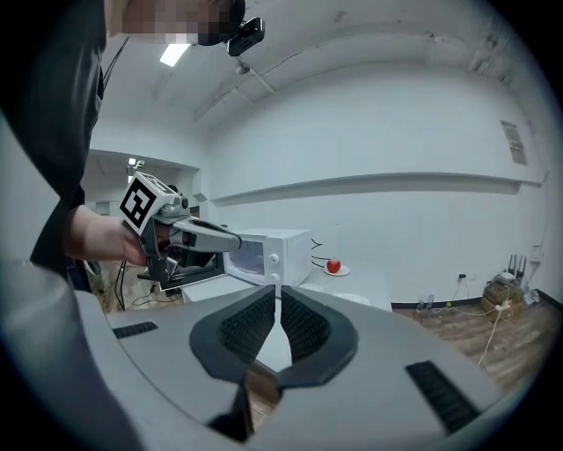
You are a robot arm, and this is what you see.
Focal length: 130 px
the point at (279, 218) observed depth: 6.1 ft
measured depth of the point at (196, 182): 8.3 ft
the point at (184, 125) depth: 6.4 ft
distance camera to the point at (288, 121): 5.0 ft
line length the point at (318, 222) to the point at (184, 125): 10.0 ft
